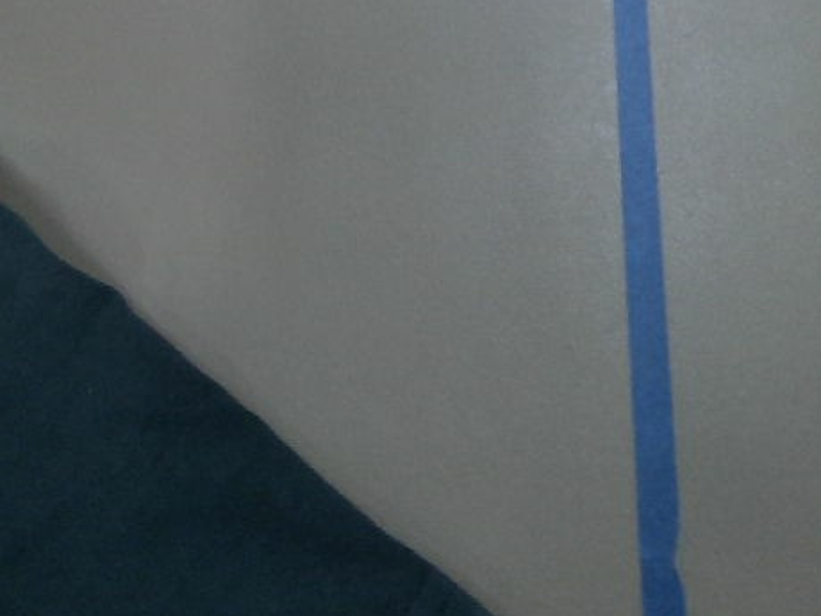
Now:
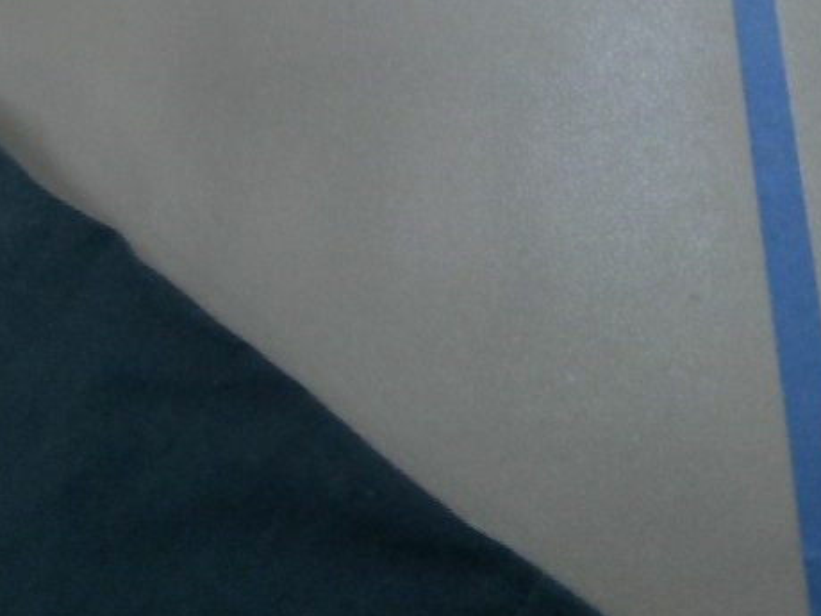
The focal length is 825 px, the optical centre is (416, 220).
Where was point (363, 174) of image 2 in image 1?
[312, 243]
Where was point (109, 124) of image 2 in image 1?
[112, 200]
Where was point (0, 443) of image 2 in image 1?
[25, 462]
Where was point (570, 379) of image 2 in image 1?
[468, 413]
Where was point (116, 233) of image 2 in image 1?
[117, 292]
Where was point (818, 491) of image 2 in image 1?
[656, 504]
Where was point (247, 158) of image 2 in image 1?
[220, 229]
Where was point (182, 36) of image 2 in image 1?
[171, 126]
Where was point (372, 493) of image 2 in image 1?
[310, 503]
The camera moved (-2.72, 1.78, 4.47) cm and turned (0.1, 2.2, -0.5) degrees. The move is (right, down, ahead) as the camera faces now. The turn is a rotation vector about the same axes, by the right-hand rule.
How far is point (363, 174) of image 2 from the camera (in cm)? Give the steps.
In image 1: (312, 243)
Lens distortion: small
Corrected for the turn = (312, 243) rotated by (-0.1, -2.2, 0.5) degrees = (279, 244)
Parallax in x = 279 - 363 = -84 px
Pixels from centre = 279 - 416 = -137 px
Depth = (focal length × move right - pixels from centre × move ahead) / parallax = (825 × (-2.72) - (-137) × 4.47) / (-84) = (-2244 - (-612.39)) / (-84) = -1631.61 / (-84) = 19.4 cm
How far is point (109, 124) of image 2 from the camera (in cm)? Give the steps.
In image 1: (112, 200)
Lens distortion: small
Corrected for the turn = (112, 200) rotated by (-0.1, -2.2, 0.5) degrees = (76, 198)
Parallax in y = 198 - 124 = 74 px
Pixels from centre = 198 - 220 = -22 px
Depth = (focal length × move down - pixels from centre × move ahead) / parallax = (825 × 1.78 - (-22) × 4.47) / 74 = (1468.5 - (-98.34)) / 74 = 1566.84 / 74 = 21.2 cm
